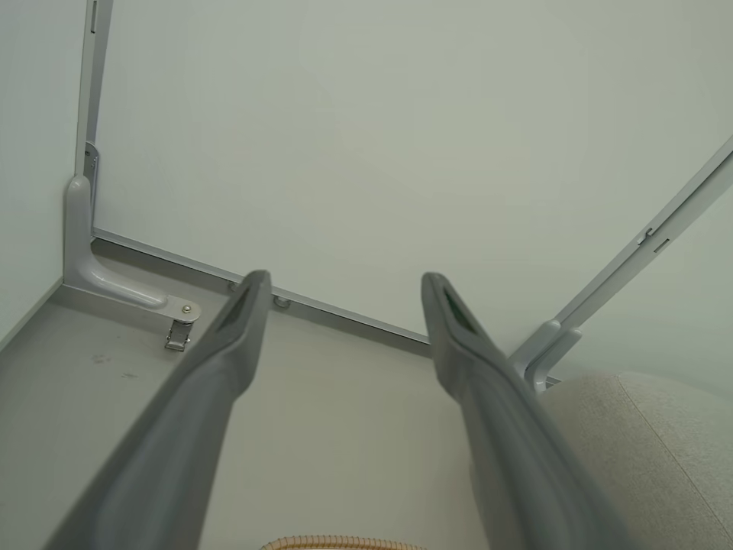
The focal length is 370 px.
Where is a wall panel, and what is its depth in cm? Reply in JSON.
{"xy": [334, 137], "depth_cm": 58.7}
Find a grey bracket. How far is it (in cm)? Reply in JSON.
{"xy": [113, 281], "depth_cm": 57.9}
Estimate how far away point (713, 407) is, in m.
0.532
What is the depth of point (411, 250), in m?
0.713
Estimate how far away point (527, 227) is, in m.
0.690
